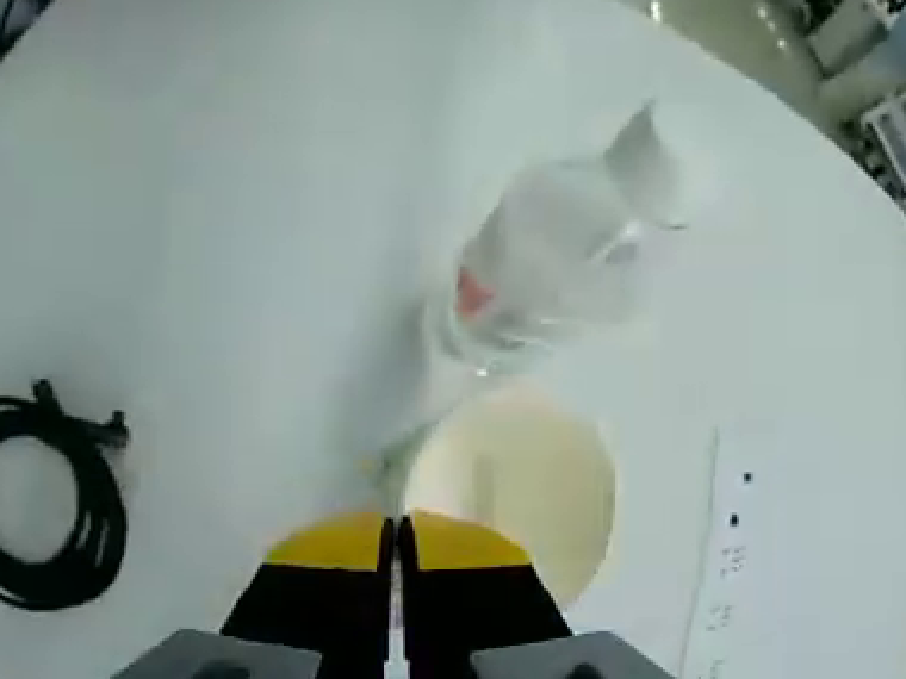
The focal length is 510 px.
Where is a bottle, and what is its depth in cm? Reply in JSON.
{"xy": [556, 260], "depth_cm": 14.6}
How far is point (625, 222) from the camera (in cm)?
12.8
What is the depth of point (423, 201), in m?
0.294
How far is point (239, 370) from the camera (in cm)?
23.6
